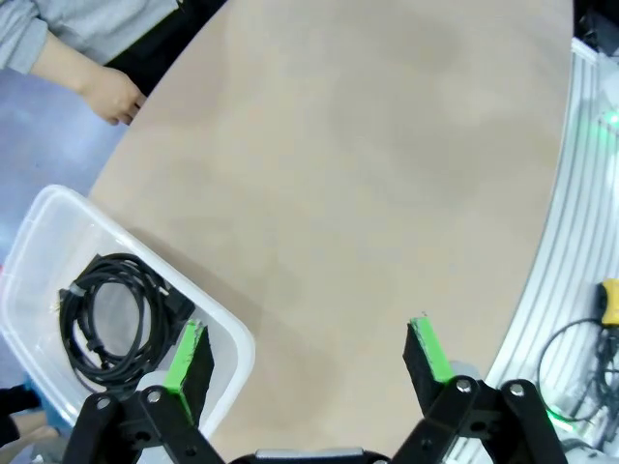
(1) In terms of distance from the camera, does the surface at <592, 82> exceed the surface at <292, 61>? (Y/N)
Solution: Y
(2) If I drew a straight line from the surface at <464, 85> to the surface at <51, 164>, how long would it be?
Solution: 199.1 cm
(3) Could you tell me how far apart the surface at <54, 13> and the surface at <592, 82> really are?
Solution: 110.2 cm
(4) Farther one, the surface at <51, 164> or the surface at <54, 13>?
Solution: The surface at <51, 164>
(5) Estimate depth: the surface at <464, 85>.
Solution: 44.1 cm
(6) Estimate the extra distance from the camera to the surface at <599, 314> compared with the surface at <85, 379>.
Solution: 9.9 cm
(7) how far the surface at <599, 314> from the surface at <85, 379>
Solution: 84.8 cm
